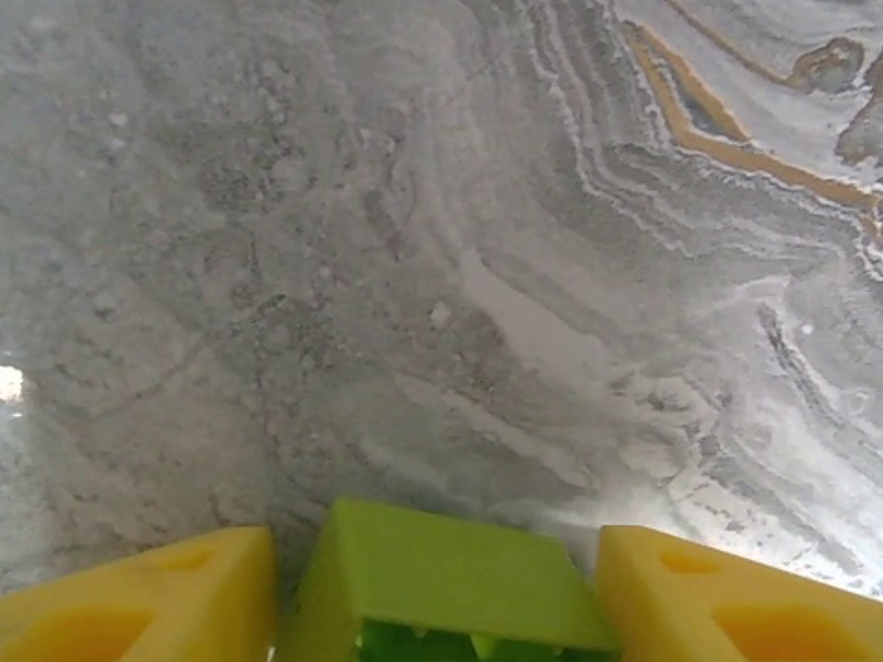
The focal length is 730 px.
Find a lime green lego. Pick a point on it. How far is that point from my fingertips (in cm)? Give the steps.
Where the fingertips would meet: at (430, 562), depth ≈ 9.3 cm
Lime green lego: at (434, 622), depth ≈ 7.3 cm
Ahead = object depth − fingertip depth = 7.3 − 9.3 = -2.0 cm
Right of the fingertips ≈ 0.0 cm
Down from the fingertips ≈ -0.1 cm
Total distance = √(ahead² + right² + down²) = √((-2.0)² + 0.0² + (-0.1)²) = 2.0 cm
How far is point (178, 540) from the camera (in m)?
0.089
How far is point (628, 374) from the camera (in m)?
0.096
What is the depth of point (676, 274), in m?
0.093
